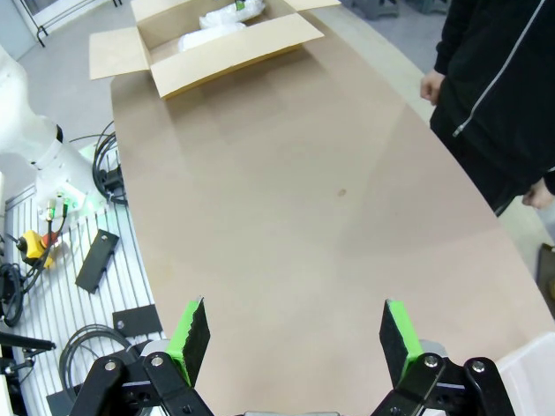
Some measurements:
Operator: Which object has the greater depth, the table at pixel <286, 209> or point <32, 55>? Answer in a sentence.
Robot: Between point <32, 55> and the table at pixel <286, 209>, the one that lies farther from the camera is point <32, 55>.
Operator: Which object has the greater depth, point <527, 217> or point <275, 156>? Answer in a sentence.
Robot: Between point <275, 156> and point <527, 217>, the one that lies farther from the camera is point <527, 217>.
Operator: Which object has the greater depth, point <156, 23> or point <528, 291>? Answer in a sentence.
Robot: Between point <528, 291> and point <156, 23>, the one that lies farther from the camera is point <156, 23>.
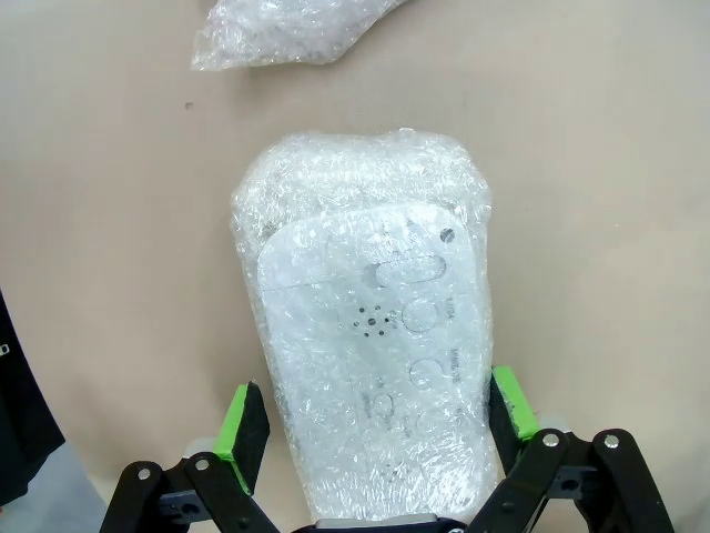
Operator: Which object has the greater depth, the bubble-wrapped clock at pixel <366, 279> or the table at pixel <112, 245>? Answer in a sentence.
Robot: Between the table at pixel <112, 245> and the bubble-wrapped clock at pixel <366, 279>, the one that lies farther from the camera is the table.
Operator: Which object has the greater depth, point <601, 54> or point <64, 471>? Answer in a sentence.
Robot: Between point <64, 471> and point <601, 54>, the one that lies farther from the camera is point <64, 471>.
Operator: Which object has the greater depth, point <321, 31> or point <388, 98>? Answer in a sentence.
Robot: Between point <388, 98> and point <321, 31>, the one that lies farther from the camera is point <388, 98>.
